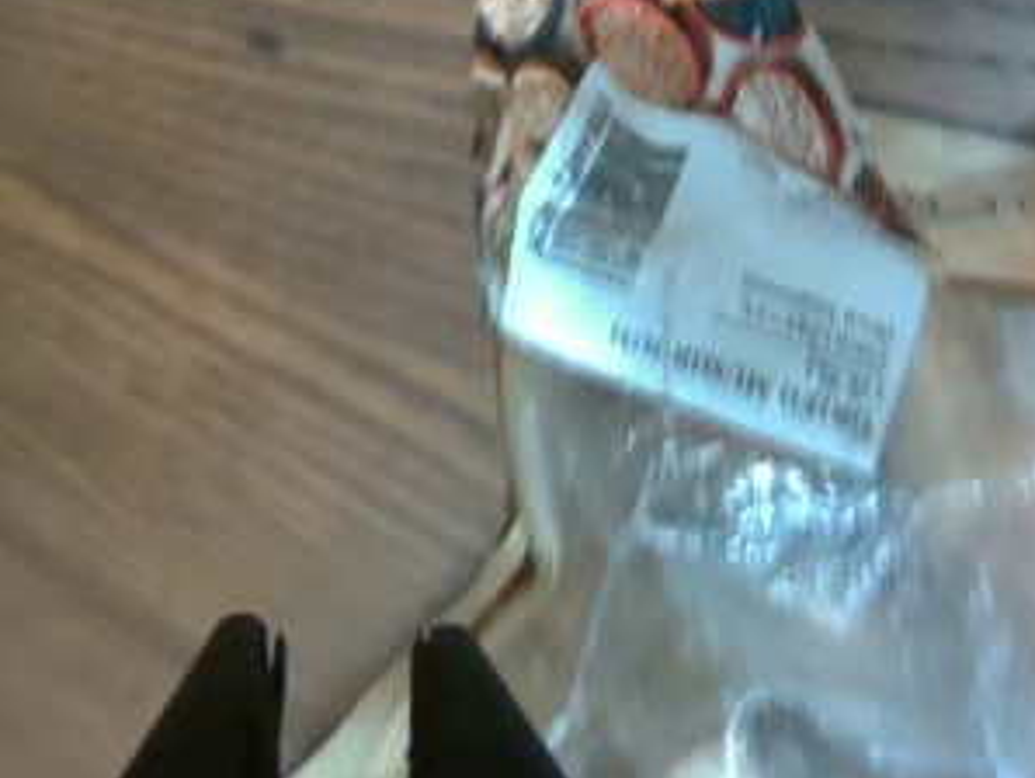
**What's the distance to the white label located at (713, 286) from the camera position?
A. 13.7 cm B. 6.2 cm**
A

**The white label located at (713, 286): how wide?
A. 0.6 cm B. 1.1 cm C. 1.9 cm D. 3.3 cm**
D

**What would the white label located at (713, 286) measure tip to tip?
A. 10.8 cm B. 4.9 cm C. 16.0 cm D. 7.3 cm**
B

